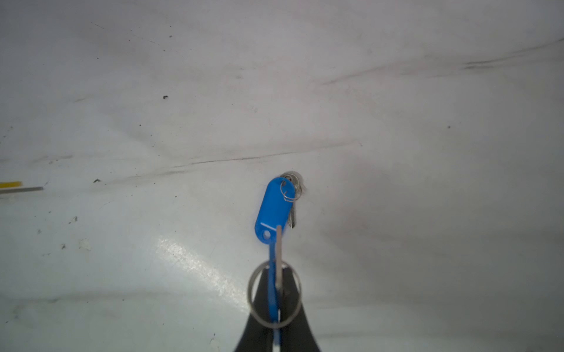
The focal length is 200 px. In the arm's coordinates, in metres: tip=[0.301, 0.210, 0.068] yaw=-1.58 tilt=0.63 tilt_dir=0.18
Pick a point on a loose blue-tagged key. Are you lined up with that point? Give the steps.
Loose blue-tagged key: at (273, 207)
Spot straight below the gripper: (282, 248)
Error right in the picture ≈ -0.007 m
Error up in the picture ≈ 0.030 m
Picture right, in the arm's axes = (cos(yaw), sin(yaw)) = (cos(-1.58), sin(-1.58)) = (-0.009, -1.000)
Picture up, in the arm's axes = (-sin(yaw), cos(yaw)) = (1.000, -0.009)
Move = error right · picture right + error up · picture up = -0.007 · (-0.009, -1.000) + 0.030 · (1.000, -0.009) = (0.030, 0.007) m
Target = tip + move = (0.301, 0.210) + (0.030, 0.007) = (0.331, 0.217) m
Distance to move = √(0.030² + 0.007²) = 0.031 m
Lined up (within 0.02 m)? 0.031 ≥ 0.02, so no
